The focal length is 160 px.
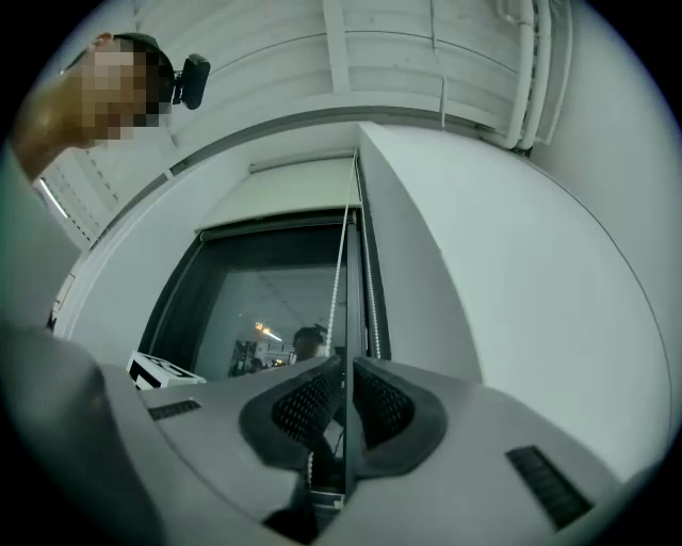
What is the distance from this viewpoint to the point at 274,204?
591 mm

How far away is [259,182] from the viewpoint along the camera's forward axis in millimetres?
774

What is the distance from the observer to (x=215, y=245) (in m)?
0.551

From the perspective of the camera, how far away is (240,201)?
2.156 ft

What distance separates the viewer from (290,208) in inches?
21.75

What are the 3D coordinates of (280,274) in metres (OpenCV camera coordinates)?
(-0.170, 0.007, 0.432)

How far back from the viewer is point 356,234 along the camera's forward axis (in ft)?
1.552

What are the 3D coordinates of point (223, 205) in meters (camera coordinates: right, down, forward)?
(-0.589, -0.331, 0.661)

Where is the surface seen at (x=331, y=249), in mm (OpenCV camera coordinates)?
(-30, -68, 472)

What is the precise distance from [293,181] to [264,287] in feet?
1.886

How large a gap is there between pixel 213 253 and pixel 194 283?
0.138 metres

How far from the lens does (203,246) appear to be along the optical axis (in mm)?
563

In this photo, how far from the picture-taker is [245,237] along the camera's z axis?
55.5 cm

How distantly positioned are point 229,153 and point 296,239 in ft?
2.634

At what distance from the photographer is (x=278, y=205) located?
579 millimetres

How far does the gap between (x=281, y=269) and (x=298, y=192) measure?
0.380 meters
